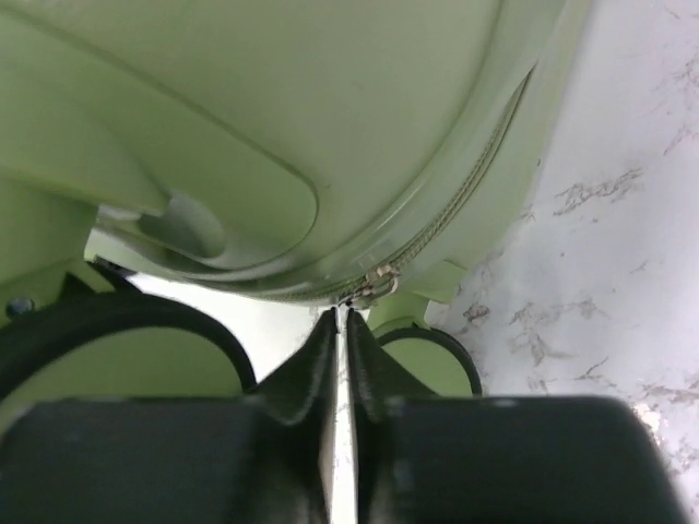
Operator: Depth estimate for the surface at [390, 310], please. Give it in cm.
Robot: 18.9 cm.
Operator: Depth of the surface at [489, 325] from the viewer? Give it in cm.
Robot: 21.4 cm.
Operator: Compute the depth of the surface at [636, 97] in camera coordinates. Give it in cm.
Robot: 19.9 cm.
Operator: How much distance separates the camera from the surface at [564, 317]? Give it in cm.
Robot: 19.8 cm.
